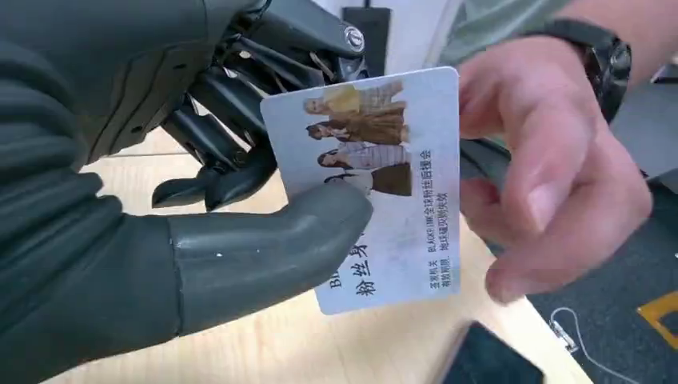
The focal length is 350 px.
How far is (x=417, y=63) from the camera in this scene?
486 mm

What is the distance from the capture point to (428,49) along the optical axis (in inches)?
18.74

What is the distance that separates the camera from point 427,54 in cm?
48.3

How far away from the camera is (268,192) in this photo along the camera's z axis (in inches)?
16.22

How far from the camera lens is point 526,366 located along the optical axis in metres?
0.314

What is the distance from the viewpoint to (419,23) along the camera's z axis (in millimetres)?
443

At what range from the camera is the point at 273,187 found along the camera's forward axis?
0.420 m
